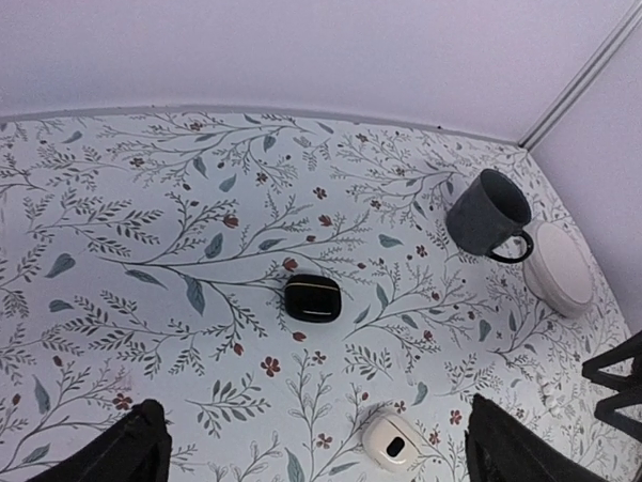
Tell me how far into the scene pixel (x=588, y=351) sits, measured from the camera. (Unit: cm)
~46.0 centimetres

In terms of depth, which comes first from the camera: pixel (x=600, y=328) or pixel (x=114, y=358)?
pixel (x=114, y=358)

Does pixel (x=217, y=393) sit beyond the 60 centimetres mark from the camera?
no

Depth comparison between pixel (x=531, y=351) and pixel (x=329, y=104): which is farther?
pixel (x=329, y=104)

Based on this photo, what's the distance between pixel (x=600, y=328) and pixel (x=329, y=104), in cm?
~60.9 centimetres

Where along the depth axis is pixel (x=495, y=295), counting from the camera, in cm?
~44.3 centimetres

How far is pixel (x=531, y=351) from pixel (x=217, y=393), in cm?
~39.2 centimetres

